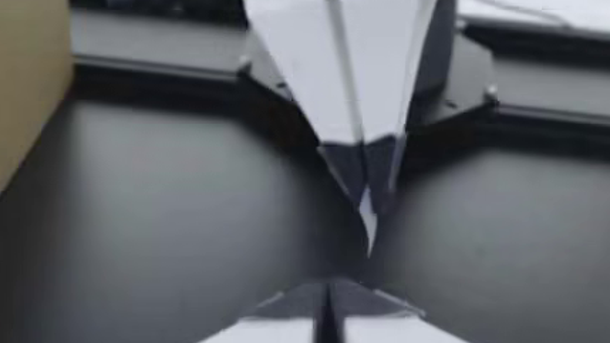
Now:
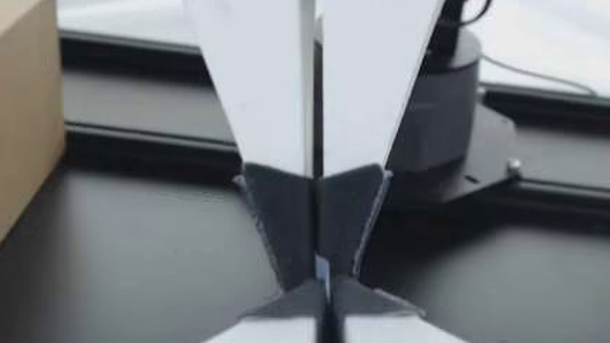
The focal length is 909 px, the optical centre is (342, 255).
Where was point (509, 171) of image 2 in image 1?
[486, 96]
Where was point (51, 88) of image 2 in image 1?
[59, 26]
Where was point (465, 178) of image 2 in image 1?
[445, 103]
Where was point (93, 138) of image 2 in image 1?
[100, 70]
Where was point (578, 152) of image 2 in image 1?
[552, 81]
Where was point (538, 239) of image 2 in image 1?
[514, 161]
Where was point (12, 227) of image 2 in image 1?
[27, 156]
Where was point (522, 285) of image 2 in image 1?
[500, 202]
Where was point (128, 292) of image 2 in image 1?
[139, 213]
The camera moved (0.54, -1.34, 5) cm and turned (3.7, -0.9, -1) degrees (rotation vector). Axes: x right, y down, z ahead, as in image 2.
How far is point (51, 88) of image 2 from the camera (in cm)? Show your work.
In image 1: (59, 26)
Lens distortion: small
Without the rotation = (59, 26) rotated by (-3.7, 0.9, 1) degrees = (82, 84)
Shift in x = 82 − 51 = 31 px
Pixels from centre = 82 − 342 = -260 px
Depth = (focal length × move right − pixels from centre × move ahead) / shift = (909 × 0.54 − (-260) × 5) / 31 = (490.86 − (-1300)) / 31 = 1790.86 / 31 = 57.8 cm
